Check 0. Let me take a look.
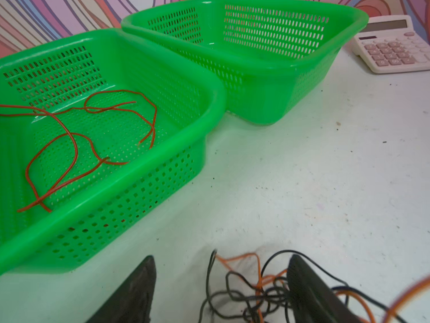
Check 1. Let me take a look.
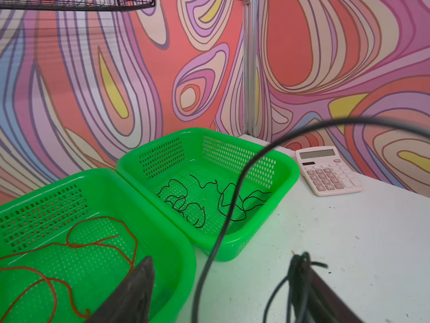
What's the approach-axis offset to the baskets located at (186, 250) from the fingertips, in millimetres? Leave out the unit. 110
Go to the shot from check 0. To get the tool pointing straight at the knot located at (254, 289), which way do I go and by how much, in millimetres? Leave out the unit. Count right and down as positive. [+30, +81]
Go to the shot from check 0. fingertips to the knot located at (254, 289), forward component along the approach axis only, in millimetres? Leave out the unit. 38
